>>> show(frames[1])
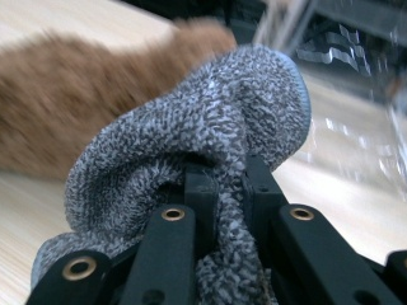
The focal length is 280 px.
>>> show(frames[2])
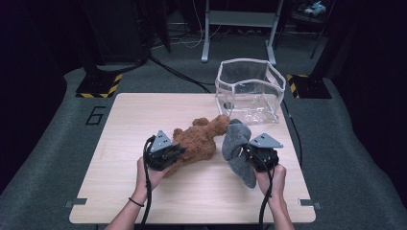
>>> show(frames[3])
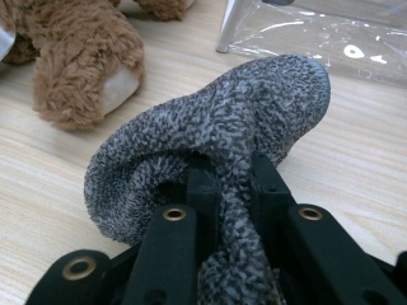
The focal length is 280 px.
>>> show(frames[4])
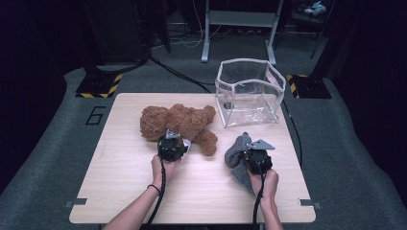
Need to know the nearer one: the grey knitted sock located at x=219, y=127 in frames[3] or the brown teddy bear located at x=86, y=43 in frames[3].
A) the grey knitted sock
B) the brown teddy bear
A
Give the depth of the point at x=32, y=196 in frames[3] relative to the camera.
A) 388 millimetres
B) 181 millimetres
B
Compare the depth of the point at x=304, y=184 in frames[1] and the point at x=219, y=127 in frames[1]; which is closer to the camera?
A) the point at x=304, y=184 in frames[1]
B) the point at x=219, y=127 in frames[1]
B
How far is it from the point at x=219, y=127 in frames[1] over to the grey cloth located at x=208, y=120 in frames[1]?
5 millimetres.
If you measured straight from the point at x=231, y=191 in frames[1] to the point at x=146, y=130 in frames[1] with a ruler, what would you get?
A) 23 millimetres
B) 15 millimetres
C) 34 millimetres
C
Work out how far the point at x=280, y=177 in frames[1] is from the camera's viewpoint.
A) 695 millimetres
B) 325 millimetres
B
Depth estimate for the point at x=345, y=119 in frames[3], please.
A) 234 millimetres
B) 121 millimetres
A
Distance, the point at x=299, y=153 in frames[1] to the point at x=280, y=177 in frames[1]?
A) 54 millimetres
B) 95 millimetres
A
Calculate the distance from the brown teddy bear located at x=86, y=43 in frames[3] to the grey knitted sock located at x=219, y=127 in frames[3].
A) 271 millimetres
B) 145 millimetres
B
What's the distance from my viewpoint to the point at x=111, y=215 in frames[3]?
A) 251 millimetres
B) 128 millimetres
B
